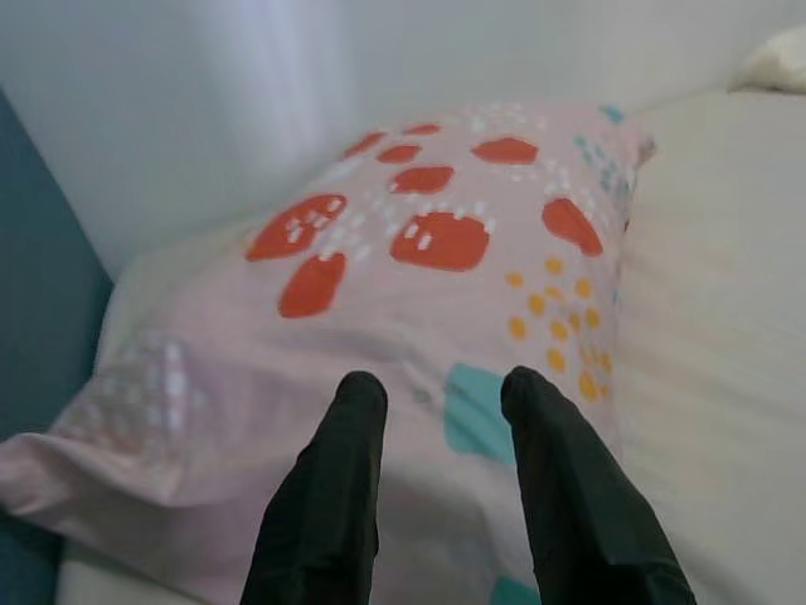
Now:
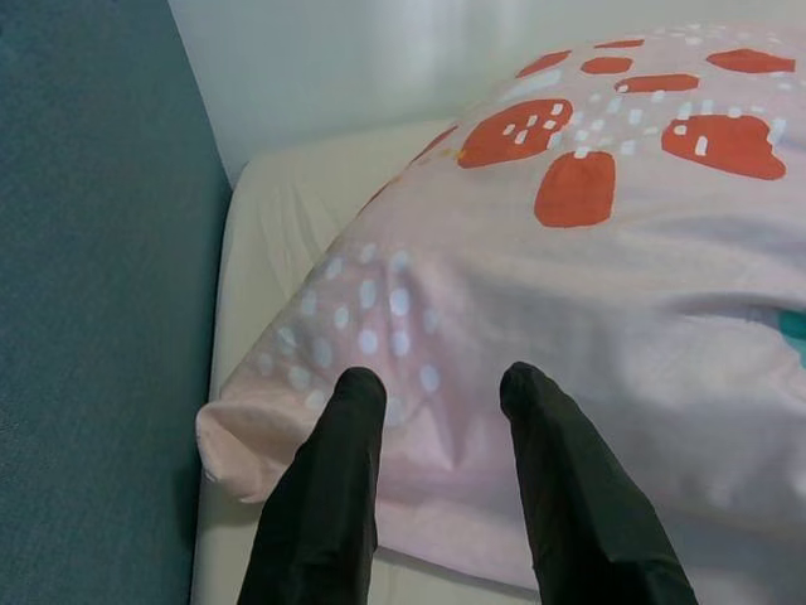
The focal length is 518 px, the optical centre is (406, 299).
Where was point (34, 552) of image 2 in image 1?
out of view
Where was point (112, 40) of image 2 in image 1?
out of view
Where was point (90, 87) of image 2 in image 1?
out of view
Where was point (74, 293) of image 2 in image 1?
out of view
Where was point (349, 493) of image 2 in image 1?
on the gripper
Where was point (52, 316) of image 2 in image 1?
out of view
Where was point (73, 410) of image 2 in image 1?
out of view
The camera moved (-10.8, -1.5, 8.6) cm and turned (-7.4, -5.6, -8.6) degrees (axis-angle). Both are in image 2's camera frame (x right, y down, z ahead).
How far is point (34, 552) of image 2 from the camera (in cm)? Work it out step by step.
Match in image 1: out of view, so can't triangulate
Depth by eye ≈ 16.9 cm
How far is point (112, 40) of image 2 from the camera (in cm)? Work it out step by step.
Match in image 1: out of view, so can't triangulate
Depth by eye ≈ 35.6 cm
